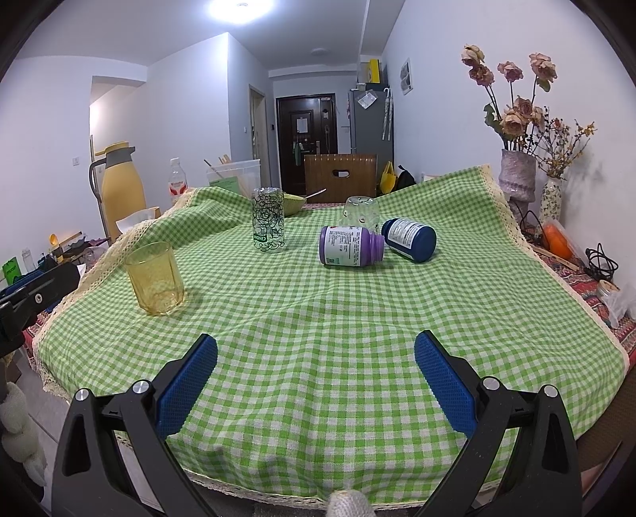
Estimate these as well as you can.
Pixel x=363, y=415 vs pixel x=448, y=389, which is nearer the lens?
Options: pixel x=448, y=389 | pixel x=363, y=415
pixel x=448, y=389
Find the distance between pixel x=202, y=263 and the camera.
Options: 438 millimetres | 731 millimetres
438 millimetres
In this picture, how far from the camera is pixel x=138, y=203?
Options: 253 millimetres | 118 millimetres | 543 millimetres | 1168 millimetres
543 millimetres
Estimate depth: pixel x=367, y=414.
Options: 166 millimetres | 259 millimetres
166 millimetres
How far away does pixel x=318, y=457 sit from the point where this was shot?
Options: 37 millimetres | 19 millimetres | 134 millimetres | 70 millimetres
134 millimetres
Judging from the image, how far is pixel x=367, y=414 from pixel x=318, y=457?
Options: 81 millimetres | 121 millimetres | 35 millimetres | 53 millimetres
53 millimetres
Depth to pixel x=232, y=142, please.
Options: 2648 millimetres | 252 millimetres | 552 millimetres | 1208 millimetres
2648 millimetres
